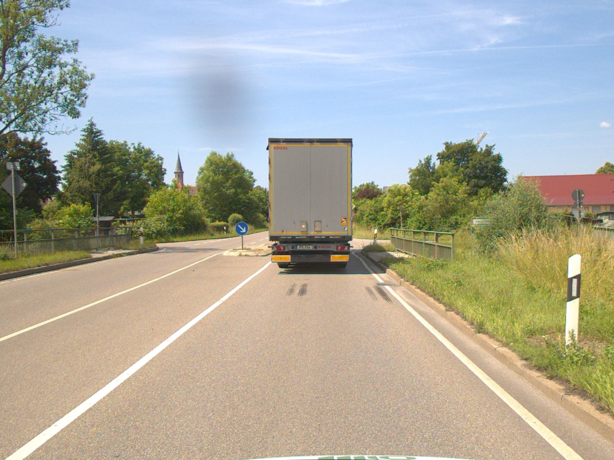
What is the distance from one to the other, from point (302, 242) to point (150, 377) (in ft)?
51.5

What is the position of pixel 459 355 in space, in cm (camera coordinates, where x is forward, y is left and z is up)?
(733, -182, -144)

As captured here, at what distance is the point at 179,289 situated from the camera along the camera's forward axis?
14.5 m

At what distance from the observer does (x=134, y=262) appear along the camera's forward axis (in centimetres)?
2362

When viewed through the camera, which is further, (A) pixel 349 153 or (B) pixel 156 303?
(A) pixel 349 153

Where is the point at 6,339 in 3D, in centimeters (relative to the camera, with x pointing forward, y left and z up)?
(828, 392, -137)

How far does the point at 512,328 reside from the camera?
7612 mm

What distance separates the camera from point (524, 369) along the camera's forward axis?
643 cm

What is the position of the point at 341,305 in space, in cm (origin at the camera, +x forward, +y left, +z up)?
(1182, -66, -137)

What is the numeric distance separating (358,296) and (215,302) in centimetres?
310

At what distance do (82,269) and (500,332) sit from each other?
16.0 metres

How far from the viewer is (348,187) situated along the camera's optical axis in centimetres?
1802

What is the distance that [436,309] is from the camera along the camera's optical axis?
37.1 ft

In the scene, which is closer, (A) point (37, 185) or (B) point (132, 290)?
(B) point (132, 290)

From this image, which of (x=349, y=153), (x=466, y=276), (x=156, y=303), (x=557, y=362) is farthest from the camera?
(x=349, y=153)

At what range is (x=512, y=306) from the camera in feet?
30.3

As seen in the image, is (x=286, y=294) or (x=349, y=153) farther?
(x=349, y=153)

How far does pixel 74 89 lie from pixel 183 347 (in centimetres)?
3299

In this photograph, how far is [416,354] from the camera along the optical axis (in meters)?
7.46

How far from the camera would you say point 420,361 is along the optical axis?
704cm

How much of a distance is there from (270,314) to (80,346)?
3554mm

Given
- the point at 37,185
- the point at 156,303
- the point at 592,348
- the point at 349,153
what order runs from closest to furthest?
1. the point at 592,348
2. the point at 156,303
3. the point at 349,153
4. the point at 37,185

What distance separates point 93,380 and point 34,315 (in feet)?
16.6
